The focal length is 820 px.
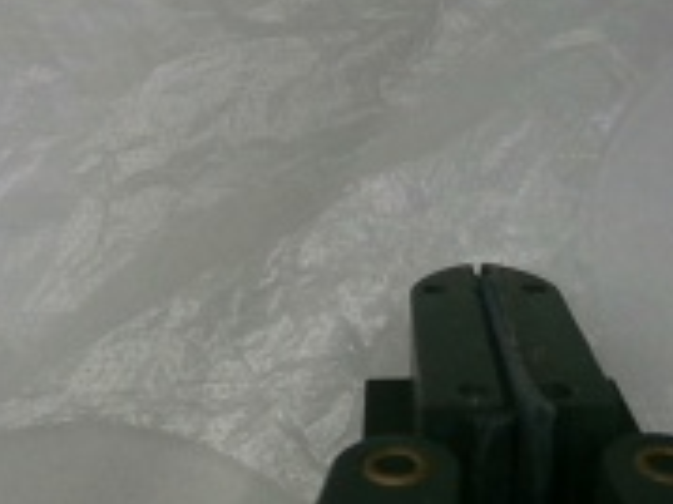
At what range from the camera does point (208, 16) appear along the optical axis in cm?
15.0

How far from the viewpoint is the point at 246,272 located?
0.414ft

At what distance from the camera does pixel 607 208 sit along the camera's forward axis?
12.0cm

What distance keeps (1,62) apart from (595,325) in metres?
0.114

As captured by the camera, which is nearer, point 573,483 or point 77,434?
point 573,483

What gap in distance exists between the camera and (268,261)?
0.415 feet

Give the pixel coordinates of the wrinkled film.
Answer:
(88,167)

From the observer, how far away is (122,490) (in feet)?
0.376

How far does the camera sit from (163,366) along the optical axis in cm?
12.2

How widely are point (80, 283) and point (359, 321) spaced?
0.044m

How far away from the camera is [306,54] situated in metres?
0.143

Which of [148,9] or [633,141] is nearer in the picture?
[633,141]

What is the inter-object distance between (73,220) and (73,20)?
0.042 metres

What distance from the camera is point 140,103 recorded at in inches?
5.67

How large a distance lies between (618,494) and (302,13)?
108mm

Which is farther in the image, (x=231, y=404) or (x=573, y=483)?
(x=231, y=404)

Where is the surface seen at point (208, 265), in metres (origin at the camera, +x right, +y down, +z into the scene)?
(-0.019, 0.002, 0.128)

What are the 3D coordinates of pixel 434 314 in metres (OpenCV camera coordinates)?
(0.012, 0.007, 0.094)
